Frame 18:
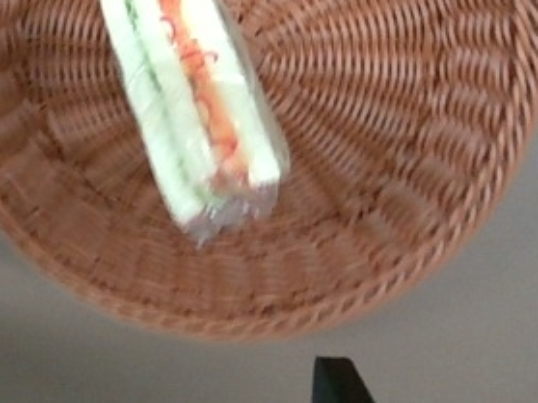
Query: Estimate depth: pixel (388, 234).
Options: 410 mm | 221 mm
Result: 410 mm
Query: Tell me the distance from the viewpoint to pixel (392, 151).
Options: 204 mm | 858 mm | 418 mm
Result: 418 mm
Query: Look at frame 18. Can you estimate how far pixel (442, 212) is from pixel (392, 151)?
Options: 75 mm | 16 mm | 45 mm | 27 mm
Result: 45 mm
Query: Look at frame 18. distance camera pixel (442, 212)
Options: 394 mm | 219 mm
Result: 394 mm
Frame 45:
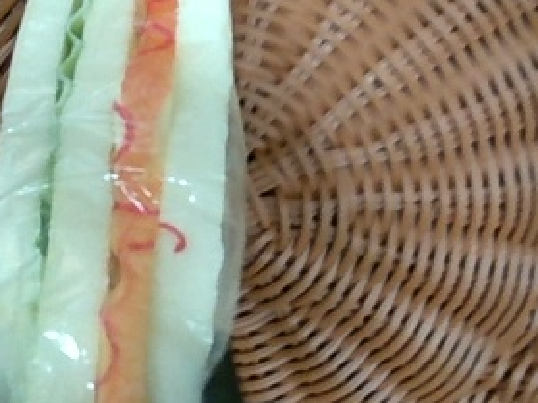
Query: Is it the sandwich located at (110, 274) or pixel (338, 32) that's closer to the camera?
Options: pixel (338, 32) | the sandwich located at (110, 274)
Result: the sandwich located at (110, 274)
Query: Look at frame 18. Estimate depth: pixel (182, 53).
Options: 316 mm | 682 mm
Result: 316 mm
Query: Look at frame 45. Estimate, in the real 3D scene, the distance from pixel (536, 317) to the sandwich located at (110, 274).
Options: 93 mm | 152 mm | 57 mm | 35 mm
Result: 152 mm
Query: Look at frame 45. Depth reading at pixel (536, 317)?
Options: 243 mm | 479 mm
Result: 243 mm
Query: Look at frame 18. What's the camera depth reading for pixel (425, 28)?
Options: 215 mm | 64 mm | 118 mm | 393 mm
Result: 393 mm
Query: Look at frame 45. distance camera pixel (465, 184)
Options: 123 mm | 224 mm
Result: 224 mm
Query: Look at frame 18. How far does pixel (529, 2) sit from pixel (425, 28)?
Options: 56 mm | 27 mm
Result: 56 mm
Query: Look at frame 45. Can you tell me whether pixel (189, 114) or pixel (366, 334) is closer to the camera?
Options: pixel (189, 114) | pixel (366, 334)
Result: pixel (189, 114)
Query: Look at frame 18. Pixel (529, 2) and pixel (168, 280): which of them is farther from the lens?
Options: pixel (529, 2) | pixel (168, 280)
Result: pixel (168, 280)
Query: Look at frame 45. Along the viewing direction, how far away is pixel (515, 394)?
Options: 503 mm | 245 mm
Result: 245 mm
